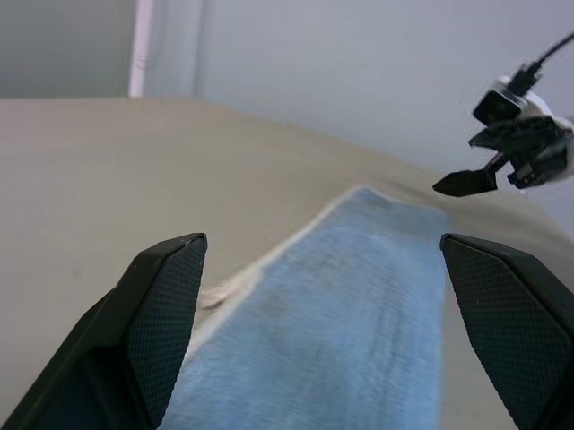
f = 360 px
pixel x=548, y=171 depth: 31.4 cm
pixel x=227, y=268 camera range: 22.8 cm
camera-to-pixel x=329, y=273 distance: 24.3 cm
